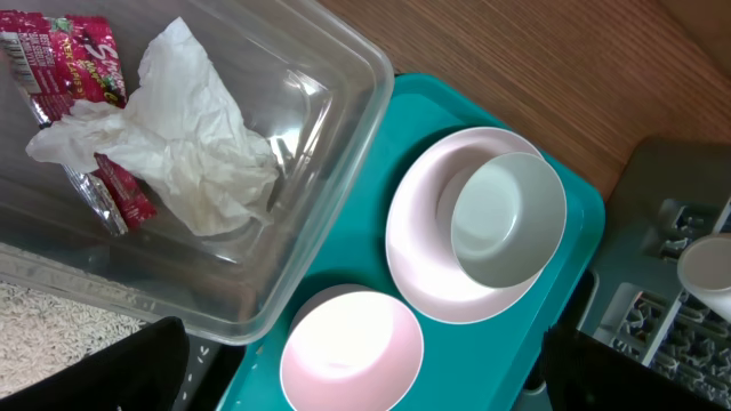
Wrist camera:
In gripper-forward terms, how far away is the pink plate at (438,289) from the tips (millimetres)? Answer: approx. 216 millimetres
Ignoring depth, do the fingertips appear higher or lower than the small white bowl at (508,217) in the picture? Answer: lower
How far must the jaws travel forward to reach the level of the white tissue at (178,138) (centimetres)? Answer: approx. 16 centimetres
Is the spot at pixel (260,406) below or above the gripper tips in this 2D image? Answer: below
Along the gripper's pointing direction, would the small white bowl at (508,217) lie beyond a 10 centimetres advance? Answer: yes
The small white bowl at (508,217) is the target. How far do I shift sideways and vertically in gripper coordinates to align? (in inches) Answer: right by 6 inches; down by 4 inches
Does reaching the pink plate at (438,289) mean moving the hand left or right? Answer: right
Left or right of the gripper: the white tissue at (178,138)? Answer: left
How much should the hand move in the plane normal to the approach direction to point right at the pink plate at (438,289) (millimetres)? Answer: right by 69 millimetres; down by 157 millimetres
